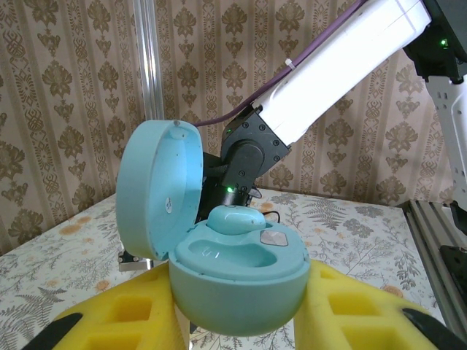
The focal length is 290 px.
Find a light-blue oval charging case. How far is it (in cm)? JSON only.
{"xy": [237, 249], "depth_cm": 8.0}
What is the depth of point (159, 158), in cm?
7.9
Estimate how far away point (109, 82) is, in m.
0.717
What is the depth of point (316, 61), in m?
0.280
